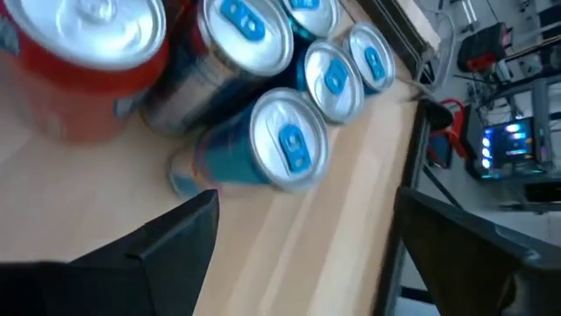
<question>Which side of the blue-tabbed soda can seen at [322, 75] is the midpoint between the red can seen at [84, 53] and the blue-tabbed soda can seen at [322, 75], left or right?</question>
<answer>Left</answer>
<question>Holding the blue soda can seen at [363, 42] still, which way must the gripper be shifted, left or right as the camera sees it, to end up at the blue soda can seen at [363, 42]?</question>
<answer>Right</answer>
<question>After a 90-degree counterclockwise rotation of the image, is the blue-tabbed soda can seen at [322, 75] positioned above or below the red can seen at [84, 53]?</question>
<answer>Above</answer>
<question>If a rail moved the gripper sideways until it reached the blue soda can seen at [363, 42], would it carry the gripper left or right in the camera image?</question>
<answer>Right</answer>
